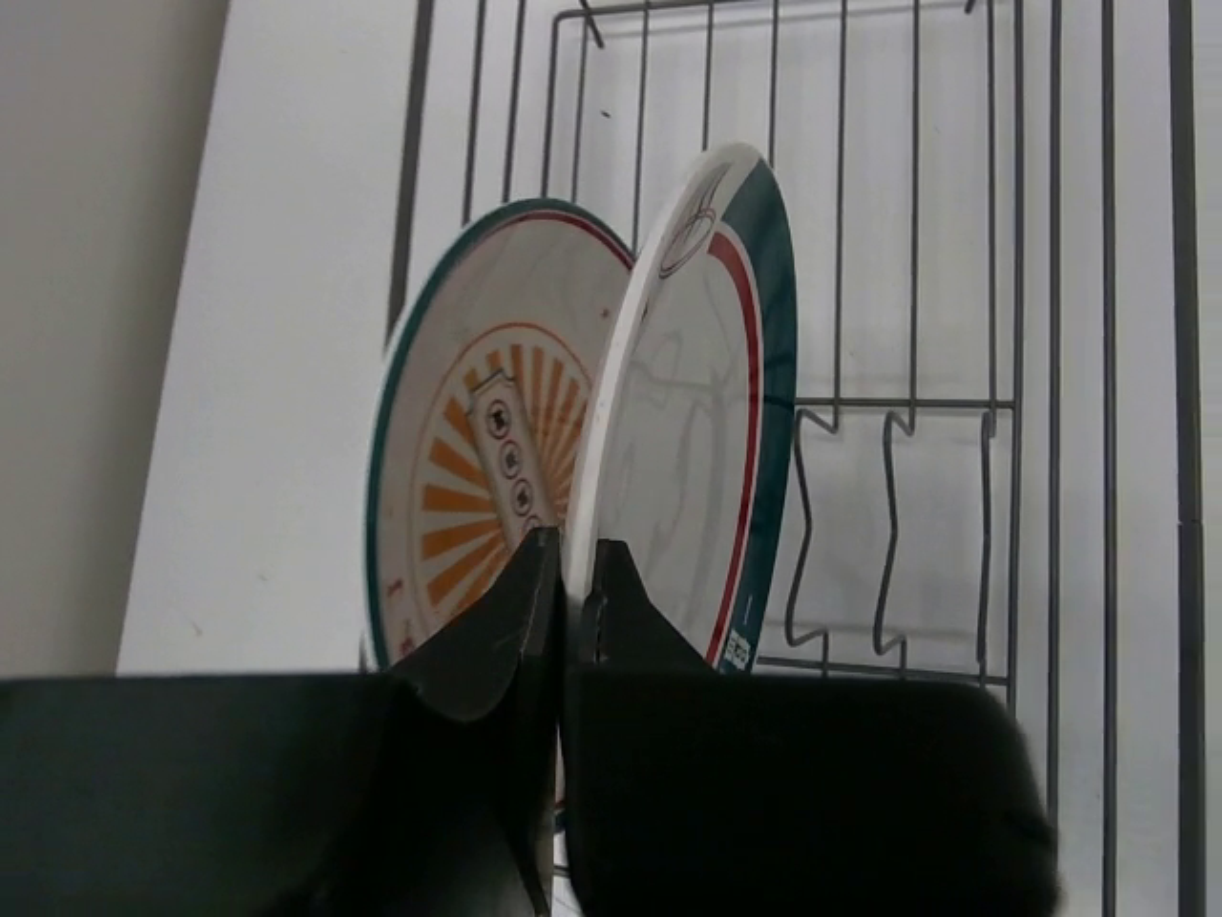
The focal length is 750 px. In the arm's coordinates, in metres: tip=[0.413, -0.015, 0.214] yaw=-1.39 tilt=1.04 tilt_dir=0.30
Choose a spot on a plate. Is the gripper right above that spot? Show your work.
Plate: at (690, 425)
Spot straight below the gripper: (689, 563)
Gap right in the image ≈ 0.017 m
Gap up in the image ≈ 0.033 m
Image right, in the arm's axes = (cos(yaw), sin(yaw)) = (cos(-1.39), sin(-1.39)) = (0.180, -0.984)
Image up, in the arm's axes = (-sin(yaw), cos(yaw)) = (0.984, 0.180)
Move = gap right × image right + gap up × image up = 0.017 × (0.180, -0.984) + 0.033 × (0.984, 0.180) = (0.036, -0.011) m
Goal = tip + move = (0.413, -0.015) + (0.036, -0.011) = (0.449, -0.026) m
Distance to move = √(0.036² + (-0.011)²) = 0.038 m
Lined up (within 0.02 m)? 0.038 ≥ 0.02, so no
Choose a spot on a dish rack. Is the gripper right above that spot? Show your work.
Dish rack: at (990, 533)
Spot straight below the gripper: (689, 563)
Gap right in the image ≈ 0.128 m
Gap up in the image ≈ 0.012 m
Image right, in the arm's axes = (cos(yaw), sin(yaw)) = (cos(-1.39), sin(-1.39)) = (0.180, -0.984)
Image up, in the arm's axes = (-sin(yaw), cos(yaw)) = (0.984, 0.180)
Move = gap right × image right + gap up × image up = 0.128 × (0.180, -0.984) + 0.012 × (0.984, 0.180) = (0.035, -0.124) m
Goal = tip + move = (0.413, -0.015) + (0.035, -0.124) = (0.448, -0.139) m
Distance to move = √(0.035² + (-0.124)²) = 0.129 m
Lined up (within 0.02 m)? 0.129 ≥ 0.02, so no
